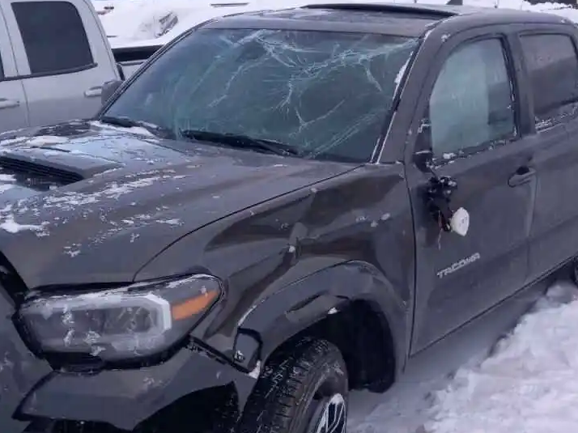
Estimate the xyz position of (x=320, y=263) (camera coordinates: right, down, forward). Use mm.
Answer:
(105, 159, 2929)

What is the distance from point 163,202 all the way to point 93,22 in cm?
431

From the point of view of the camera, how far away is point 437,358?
4804 millimetres

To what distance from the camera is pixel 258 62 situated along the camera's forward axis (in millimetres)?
3993

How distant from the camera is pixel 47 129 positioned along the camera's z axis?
3.96 meters

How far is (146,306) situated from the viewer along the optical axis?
242 cm

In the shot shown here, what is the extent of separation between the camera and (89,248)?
2.53 metres

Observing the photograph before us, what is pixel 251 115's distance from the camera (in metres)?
3.72

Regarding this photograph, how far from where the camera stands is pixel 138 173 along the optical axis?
3.07 meters

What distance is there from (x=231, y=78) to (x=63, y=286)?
175 centimetres

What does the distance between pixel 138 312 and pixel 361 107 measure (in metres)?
1.54

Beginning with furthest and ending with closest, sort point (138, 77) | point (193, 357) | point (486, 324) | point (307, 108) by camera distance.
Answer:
point (486, 324)
point (138, 77)
point (307, 108)
point (193, 357)

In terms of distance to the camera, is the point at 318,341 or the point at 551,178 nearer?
the point at 318,341

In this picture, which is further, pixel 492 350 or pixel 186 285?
pixel 492 350

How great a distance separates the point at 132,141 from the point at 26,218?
105cm

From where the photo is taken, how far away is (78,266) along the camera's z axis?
2.48m

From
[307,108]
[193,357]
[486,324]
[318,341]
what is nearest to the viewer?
[193,357]

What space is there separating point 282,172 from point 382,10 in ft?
5.23

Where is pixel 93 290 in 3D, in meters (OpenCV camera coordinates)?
(-0.57, 0.22, 2.47)

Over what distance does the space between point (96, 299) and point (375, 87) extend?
5.50 ft

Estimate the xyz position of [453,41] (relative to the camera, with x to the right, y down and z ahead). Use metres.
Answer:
(0.72, -0.76, 3.87)

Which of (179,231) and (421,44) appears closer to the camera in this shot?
(179,231)

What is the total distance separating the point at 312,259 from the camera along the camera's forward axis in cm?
291
